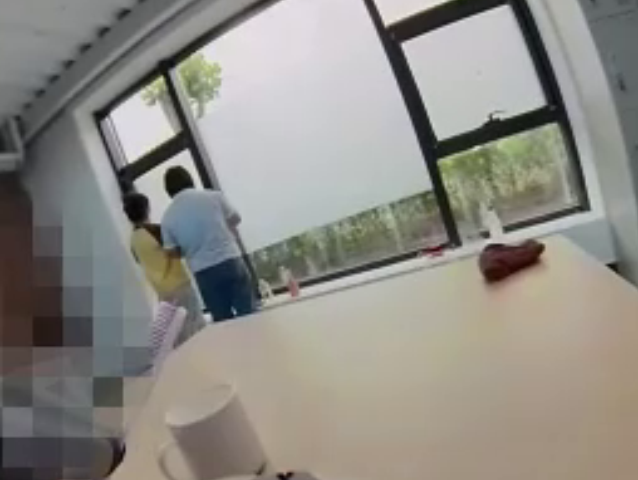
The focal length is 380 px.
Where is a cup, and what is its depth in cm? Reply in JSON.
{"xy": [214, 443], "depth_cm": 35.8}
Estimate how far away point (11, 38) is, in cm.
196.3
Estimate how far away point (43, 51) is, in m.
2.30
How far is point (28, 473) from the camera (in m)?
0.16
